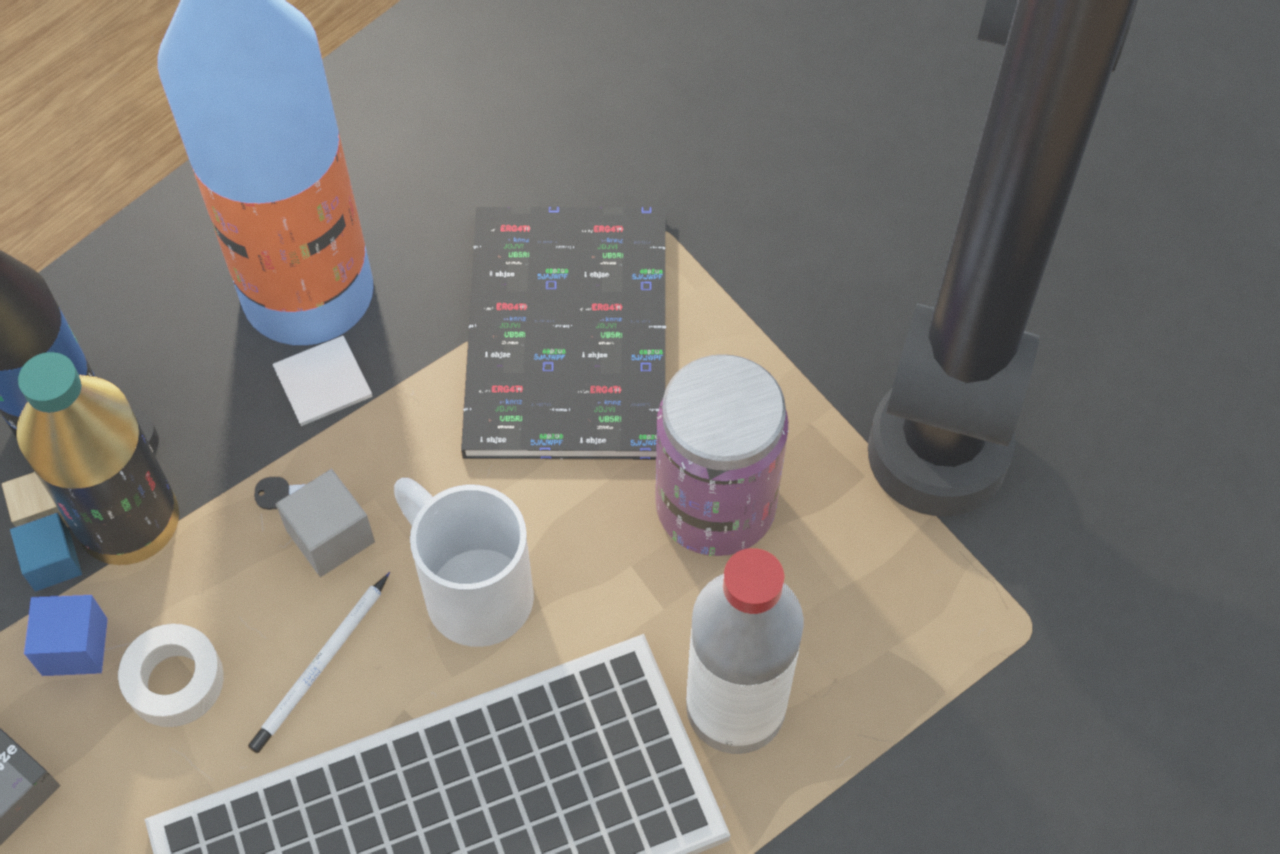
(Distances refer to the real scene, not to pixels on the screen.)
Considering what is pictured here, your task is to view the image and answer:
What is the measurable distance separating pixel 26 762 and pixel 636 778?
342 millimetres

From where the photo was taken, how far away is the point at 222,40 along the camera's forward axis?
0.926 m

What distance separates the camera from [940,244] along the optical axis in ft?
3.911

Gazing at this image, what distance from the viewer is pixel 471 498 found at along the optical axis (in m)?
1.015

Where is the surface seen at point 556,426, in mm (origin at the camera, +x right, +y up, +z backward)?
(-53, 0, -1108)

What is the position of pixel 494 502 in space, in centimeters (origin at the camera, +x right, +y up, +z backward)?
(-8.4, -4.3, -101.3)

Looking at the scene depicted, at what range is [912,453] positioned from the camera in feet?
3.520

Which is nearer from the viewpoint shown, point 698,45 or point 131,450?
point 131,450

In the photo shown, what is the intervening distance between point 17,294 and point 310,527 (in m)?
0.211

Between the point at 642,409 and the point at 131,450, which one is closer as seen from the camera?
the point at 131,450

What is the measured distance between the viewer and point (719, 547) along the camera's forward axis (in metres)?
1.060

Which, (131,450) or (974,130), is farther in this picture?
(974,130)

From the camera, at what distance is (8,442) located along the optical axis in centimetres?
111.6

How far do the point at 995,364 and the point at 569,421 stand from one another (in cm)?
27.7

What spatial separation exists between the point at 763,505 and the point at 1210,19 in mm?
552

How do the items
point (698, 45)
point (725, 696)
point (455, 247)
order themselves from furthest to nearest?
point (698, 45)
point (455, 247)
point (725, 696)

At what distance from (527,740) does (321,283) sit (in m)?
0.316

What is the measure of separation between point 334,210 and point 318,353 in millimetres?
121

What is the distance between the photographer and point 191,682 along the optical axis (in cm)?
101.7

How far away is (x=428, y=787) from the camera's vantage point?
0.989 meters

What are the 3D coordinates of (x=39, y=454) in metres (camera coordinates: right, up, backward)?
(-0.330, -0.015, -0.966)

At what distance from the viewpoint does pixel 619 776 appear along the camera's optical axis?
99.5 cm

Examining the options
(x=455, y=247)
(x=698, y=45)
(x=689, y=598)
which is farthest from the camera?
(x=698, y=45)
